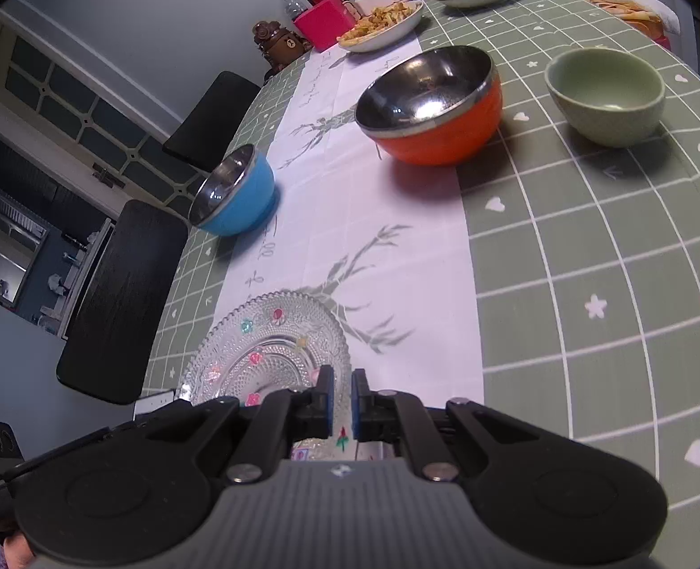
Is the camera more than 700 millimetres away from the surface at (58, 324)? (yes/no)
yes
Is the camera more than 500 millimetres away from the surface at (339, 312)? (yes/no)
no
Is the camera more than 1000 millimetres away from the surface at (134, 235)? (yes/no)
no
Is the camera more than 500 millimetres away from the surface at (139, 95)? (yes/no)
yes
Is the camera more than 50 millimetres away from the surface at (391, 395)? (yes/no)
yes
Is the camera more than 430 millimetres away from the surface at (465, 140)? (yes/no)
no
